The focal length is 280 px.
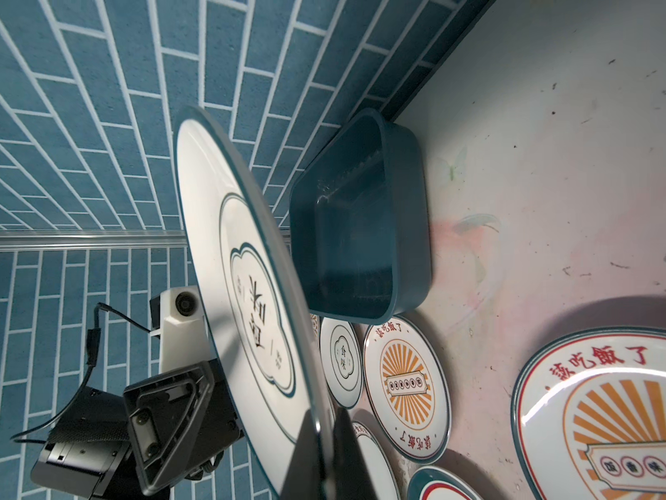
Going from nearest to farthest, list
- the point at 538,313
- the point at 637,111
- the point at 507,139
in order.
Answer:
the point at 637,111 → the point at 538,313 → the point at 507,139

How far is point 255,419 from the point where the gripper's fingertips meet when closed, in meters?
0.09

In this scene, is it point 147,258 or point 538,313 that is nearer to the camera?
point 538,313

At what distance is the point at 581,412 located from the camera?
0.22 metres

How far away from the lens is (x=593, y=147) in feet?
0.71

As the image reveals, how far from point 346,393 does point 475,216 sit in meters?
0.42

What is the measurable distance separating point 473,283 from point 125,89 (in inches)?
17.44

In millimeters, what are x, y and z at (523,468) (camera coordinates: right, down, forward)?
(168, 182, 248)

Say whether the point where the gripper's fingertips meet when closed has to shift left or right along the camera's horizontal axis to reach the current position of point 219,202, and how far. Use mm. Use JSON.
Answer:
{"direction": "left", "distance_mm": 53}

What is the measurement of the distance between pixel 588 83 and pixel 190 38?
0.35 metres

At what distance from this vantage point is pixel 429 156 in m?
0.36

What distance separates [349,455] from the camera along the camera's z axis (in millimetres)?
70

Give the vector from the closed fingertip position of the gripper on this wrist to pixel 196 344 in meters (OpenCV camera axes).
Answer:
(-0.113, 0.022, 0.142)

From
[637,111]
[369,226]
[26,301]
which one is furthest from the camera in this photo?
[26,301]

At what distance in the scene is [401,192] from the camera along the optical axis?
332 millimetres

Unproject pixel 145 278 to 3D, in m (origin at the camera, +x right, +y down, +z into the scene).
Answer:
(-0.461, 0.068, 0.671)

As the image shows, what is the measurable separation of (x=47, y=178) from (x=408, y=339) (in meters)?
0.61

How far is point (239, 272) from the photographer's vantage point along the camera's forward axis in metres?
0.15

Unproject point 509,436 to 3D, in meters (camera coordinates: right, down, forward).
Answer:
(0.172, 0.170, 0.274)

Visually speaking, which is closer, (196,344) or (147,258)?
(196,344)

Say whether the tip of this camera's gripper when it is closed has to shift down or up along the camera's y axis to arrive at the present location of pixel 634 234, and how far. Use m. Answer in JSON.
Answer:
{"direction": "up", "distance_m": 0.064}

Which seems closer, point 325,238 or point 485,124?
point 485,124

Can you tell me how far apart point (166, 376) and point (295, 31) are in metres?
0.33

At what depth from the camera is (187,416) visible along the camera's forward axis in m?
0.18

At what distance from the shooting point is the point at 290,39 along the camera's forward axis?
30.9cm

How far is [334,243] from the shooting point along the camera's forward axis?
1.902 feet

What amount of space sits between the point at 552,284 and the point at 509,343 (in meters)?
0.07
